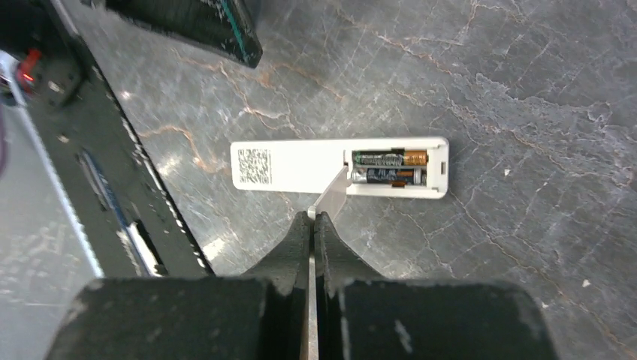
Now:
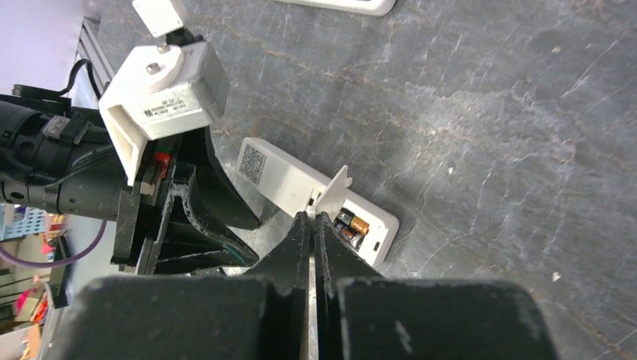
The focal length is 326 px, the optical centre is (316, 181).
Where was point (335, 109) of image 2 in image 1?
[385, 79]
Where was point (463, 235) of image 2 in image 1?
[506, 235]
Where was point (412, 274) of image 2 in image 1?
[442, 264]
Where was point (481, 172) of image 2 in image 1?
[538, 180]
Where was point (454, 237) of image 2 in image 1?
[496, 236]
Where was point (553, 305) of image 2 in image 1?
[577, 307]
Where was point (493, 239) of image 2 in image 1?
[534, 243]
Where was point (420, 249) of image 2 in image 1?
[456, 242]
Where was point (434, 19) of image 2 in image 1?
[526, 15]
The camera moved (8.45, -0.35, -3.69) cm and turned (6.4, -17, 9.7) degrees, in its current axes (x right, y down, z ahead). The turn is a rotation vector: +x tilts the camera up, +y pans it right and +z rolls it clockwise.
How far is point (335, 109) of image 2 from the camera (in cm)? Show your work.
Match in image 1: (385, 79)
Lens distortion: small
Without the rotation = (385, 79) rotated by (-6.4, 17, -9.7) degrees = (474, 90)
Shift in x = 474 - 335 = 139 px
Pixels from centre = 474 - 316 = 158 px
Depth = (focal length * move right - pixels from centre * move ahead) / shift = (326 * 8.45 - 158 * (-3.69)) / 139 = (2754.7 - (-583.02)) / 139 = 3337.72 / 139 = 24.0 cm
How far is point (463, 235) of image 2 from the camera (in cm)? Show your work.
Match in image 1: (506, 235)
Lens distortion: small
Without the rotation = (506, 235) rotated by (-6.4, 17, -9.7) degrees = (689, 241)
Shift in x = 689 - 463 = 226 px
Pixels from centre = 689 - 316 = 373 px
Depth = (focal length * move right - pixels from centre * move ahead) / shift = (326 * 8.45 - 373 * (-3.69)) / 226 = (2754.7 - (-1376.37)) / 226 = 4131.07 / 226 = 18.3 cm
